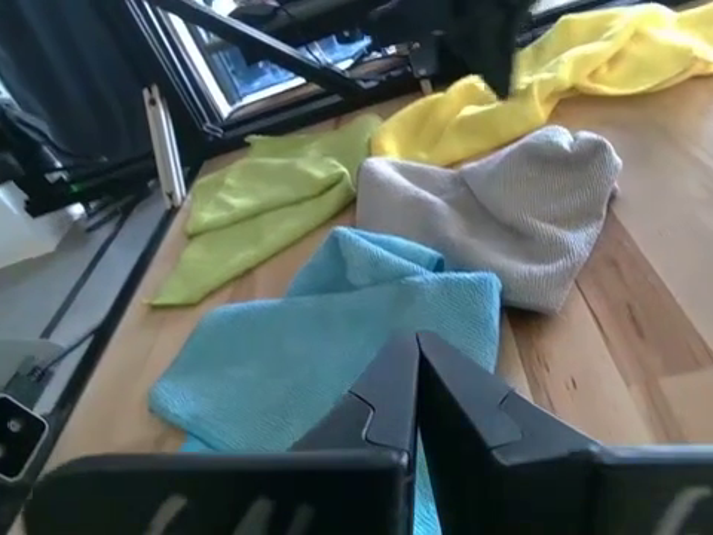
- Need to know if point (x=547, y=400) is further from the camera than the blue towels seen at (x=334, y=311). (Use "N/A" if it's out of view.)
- no
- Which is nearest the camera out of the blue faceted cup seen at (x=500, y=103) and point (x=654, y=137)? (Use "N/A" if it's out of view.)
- N/A
